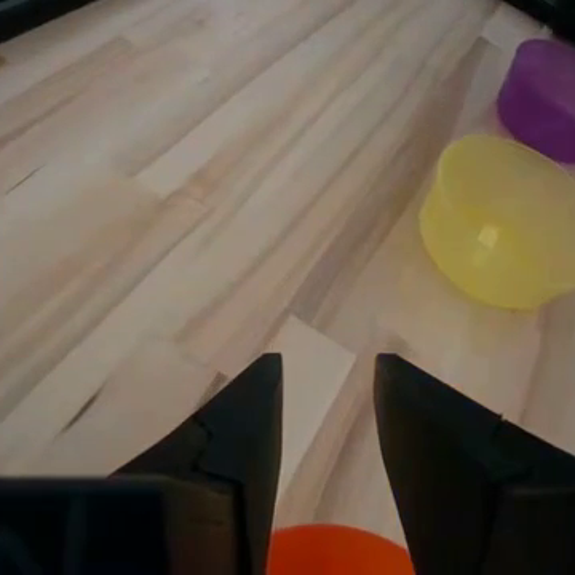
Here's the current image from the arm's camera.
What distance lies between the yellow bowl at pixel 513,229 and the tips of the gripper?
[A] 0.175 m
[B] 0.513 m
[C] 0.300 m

[C] 0.300 m

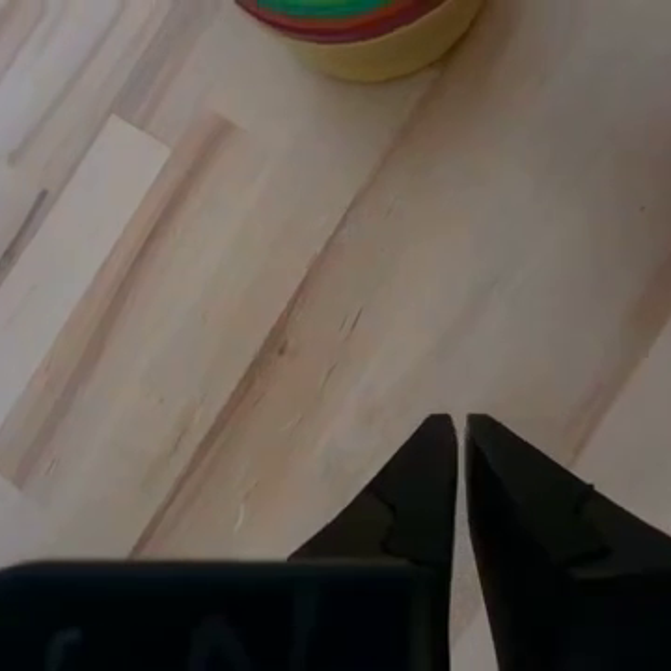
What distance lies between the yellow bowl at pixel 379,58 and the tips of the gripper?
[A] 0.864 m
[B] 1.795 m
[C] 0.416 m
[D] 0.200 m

[D] 0.200 m

